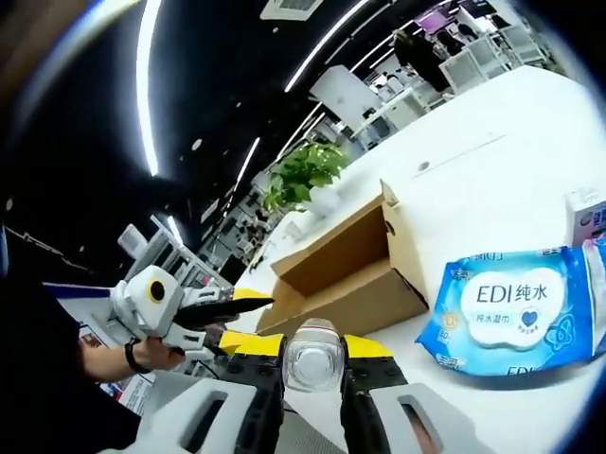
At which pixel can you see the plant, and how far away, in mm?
(303, 175), 723 mm

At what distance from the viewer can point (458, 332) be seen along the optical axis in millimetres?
128

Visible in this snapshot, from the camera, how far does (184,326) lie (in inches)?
7.82

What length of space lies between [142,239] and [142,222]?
1.23 metres

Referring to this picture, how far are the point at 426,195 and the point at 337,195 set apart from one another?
52.2cm

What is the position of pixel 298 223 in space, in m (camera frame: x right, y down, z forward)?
(-0.081, -0.116, 1.196)

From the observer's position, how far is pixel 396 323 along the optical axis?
23.0 centimetres

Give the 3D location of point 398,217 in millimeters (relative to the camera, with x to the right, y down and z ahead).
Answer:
(138, -42, 301)

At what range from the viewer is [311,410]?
216mm

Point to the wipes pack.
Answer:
(517,311)

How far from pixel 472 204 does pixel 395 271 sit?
203mm

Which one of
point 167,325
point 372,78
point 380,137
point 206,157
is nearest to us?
point 167,325

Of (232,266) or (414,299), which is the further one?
(232,266)

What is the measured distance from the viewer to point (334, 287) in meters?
0.42

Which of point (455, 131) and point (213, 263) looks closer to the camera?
point (455, 131)

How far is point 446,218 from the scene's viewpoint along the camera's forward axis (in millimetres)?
277

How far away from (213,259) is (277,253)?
5013 millimetres

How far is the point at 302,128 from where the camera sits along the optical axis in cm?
532.5

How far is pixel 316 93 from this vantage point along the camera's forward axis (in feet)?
14.65
